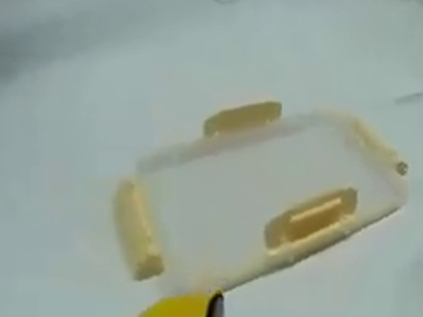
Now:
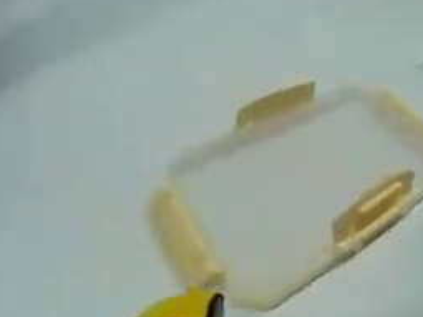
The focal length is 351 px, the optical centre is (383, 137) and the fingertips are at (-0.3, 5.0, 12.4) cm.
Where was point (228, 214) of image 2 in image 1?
[182, 211]
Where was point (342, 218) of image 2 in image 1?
[273, 224]
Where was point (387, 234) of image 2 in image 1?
[329, 250]
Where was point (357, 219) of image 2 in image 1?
[289, 229]
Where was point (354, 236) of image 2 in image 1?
[287, 245]
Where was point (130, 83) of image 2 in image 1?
[123, 87]
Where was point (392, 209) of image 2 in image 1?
[333, 226]
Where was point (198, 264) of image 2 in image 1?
[143, 247]
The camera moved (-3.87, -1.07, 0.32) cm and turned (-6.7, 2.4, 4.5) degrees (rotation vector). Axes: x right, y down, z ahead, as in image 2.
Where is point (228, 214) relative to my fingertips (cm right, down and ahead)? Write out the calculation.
Same point in image 1: (182, 211)
Lens distortion: too large to triangulate
Depth by eye: about 18.1 cm
Right of the camera: about -8.7 cm
Down from the camera: about 4.3 cm
Offset = (right, down, depth) - fingertips = (-8.7, 4.3, 18.1) - (-0.3, 5.0, 12.4) = (-8.4, -0.7, 5.7) cm
Between the fingers? no
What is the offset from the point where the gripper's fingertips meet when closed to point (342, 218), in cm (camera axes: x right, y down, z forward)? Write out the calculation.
Same point in image 1: (273, 224)
Lens distortion: small
Corrected for the turn = (273, 224) rotated by (6.7, -2.4, -4.5) degrees = (265, 191)
Shift in x = 265 - 342 = -77 px
Pixels from centre = 265 - 383 = -118 px
Depth = (focal length * move right - pixels from centre * move ahead) / shift = (351 * (-3.87) - (-118) * 0.32) / (-77) = (-1358.37 - (-37.76)) / (-77) = -1320.61 / (-77) = 17.2 cm
Right of the camera = (x - centre x) * depth / focal length = (342 - 383) * 17.2 / 351 = -2.0 cm
Down from the camera = (y - centre y) * depth / focal length = (218 - 137) * 17.2 / 351 = 4.0 cm
Offset = (right, down, depth) - fingertips = (-2.0, 4.0, 17.2) - (-0.3, 5.0, 12.4) = (-1.7, -1.0, 4.8) cm
Between the fingers? no
